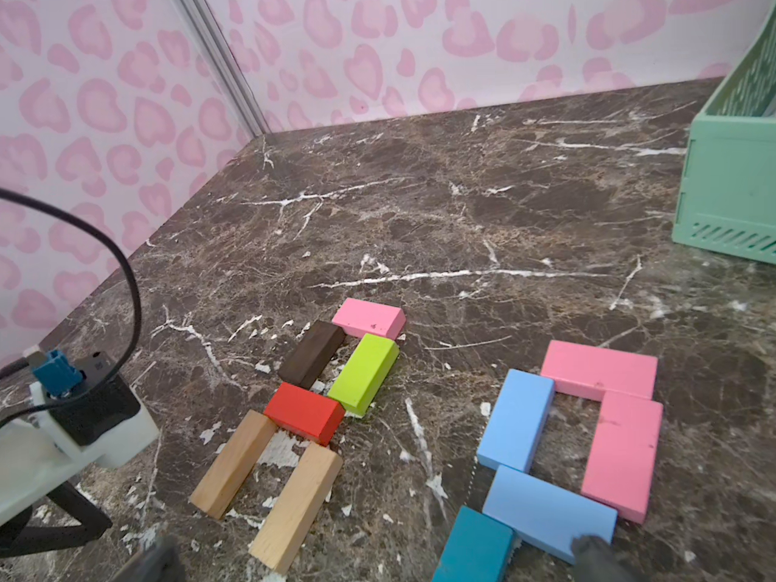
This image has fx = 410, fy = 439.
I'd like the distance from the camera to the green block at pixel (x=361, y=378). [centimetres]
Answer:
31.5 centimetres
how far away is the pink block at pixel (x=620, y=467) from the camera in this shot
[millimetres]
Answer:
214 millimetres
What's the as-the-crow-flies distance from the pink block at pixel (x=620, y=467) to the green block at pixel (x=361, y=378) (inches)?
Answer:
6.9 inches
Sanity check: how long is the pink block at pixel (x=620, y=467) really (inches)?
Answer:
2.4 inches
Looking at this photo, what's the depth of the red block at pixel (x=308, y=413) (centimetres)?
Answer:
31.1 centimetres
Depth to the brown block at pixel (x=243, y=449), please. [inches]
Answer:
12.3 inches
